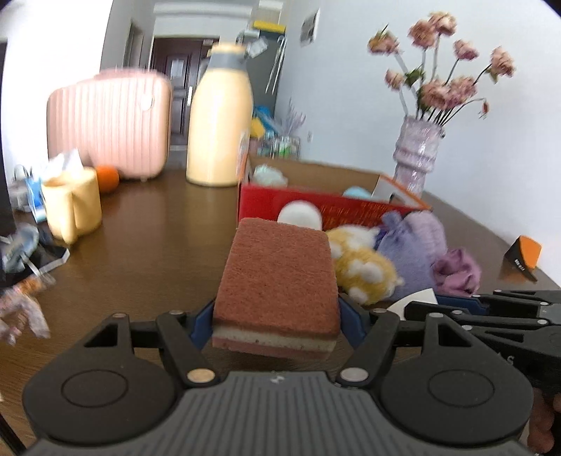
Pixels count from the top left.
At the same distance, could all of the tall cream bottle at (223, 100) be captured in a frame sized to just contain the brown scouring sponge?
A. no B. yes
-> A
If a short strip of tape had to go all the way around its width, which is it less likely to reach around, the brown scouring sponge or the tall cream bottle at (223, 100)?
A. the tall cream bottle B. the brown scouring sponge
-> A
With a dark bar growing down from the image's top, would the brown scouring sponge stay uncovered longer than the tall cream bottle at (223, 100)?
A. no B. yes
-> B
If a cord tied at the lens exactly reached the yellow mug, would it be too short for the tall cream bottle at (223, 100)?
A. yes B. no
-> A
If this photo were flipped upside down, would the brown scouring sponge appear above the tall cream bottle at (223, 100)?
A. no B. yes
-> B
